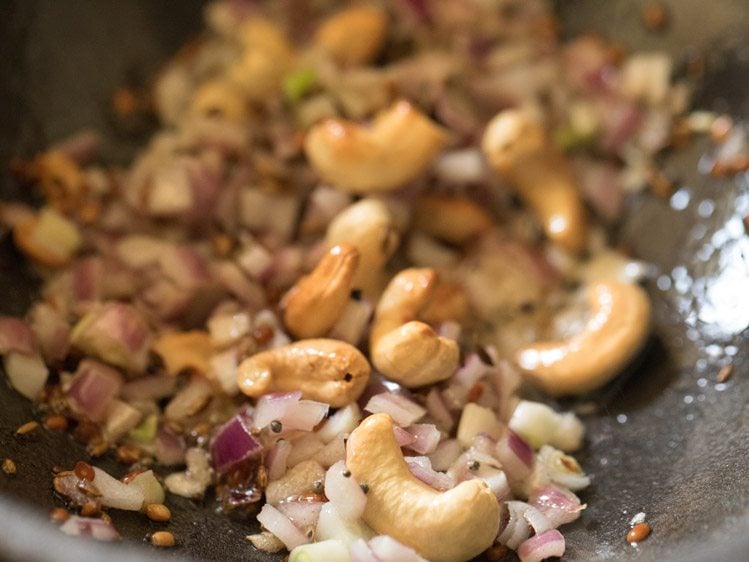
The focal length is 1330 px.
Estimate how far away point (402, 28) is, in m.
0.257
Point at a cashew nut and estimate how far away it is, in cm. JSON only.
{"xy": [537, 175], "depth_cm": 23.7}
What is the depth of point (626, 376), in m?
0.224
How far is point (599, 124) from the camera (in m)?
0.249
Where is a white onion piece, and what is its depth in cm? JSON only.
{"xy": [90, 528], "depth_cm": 17.5}
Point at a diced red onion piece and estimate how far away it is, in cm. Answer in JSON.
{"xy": [114, 336], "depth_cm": 20.8}
